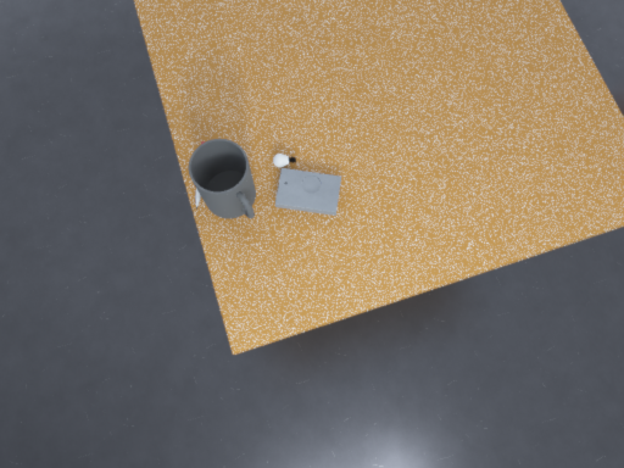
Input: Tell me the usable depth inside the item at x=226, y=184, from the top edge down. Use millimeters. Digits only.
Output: 107
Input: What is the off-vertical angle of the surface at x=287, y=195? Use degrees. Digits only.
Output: 90
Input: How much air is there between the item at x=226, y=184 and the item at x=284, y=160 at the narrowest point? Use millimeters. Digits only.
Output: 44
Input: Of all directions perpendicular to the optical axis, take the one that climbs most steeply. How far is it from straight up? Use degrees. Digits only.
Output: 73
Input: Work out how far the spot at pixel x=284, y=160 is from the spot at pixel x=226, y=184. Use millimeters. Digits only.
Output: 102
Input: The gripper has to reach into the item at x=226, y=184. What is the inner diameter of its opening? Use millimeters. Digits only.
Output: 79
